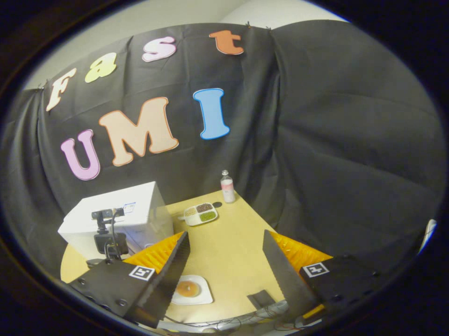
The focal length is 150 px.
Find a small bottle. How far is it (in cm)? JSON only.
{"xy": [228, 185], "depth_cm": 73.2}
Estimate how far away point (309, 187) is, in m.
0.78
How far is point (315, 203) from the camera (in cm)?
75.2
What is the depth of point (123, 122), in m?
0.57
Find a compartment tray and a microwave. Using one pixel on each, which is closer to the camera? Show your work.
Compartment tray: pixel (201, 213), depth ~ 70.8 cm
Microwave: pixel (131, 216), depth ~ 35.6 cm
Depths: 35.6 < 70.8
Closer: microwave
